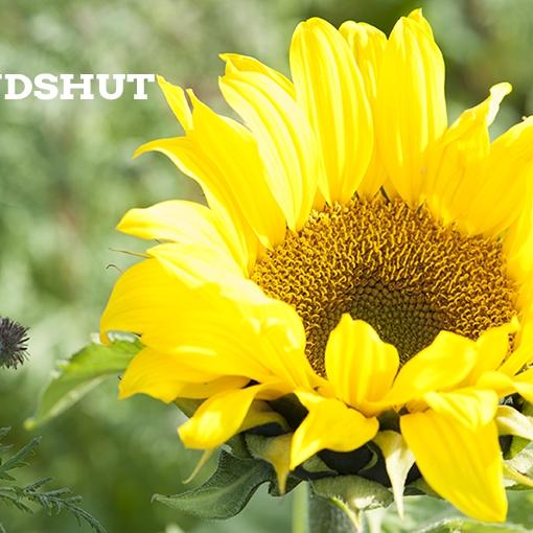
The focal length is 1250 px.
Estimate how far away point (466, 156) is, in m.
0.371
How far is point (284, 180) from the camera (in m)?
0.369
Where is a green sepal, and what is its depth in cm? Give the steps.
Position in the image: (223, 489)
Edges: (153, 501), (271, 467)
Size in the image = sqrt((271 - 153)**2 + (501 - 467)**2) = 123 px
True size ~ 3.1 cm
Distance = focal length * true size / size in the image = 1250 * 3.1 / 123 = 31.5 cm
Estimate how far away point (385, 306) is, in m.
0.385
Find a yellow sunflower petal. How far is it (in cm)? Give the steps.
Position in the image: (409, 105)
Edges: (407, 201), (413, 21)
Size in the image = sqrt((413 - 407)**2 + (201 - 21)**2) = 180 px
True size ~ 5.3 cm
Distance = focal length * true size / size in the image = 1250 * 5.3 / 180 = 36.8 cm
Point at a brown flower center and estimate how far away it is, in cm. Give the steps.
Position in the image: (387, 277)
Edges: (255, 267), (514, 287)
Size in the image = sqrt((514 - 255)**2 + (287 - 267)**2) = 260 px
True size ~ 8.0 cm
Distance = focal length * true size / size in the image = 1250 * 8.0 / 260 = 38.5 cm
